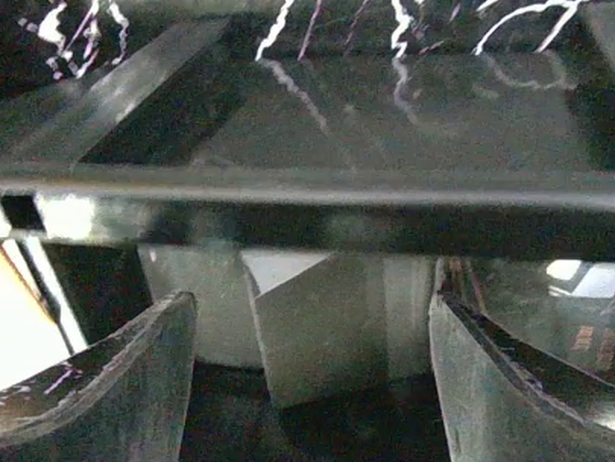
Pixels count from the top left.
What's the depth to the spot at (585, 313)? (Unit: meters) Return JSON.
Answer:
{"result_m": 0.163}
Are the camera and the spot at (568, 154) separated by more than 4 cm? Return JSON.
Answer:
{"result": true}
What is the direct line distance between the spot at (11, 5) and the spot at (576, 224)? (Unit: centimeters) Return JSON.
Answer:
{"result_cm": 14.9}
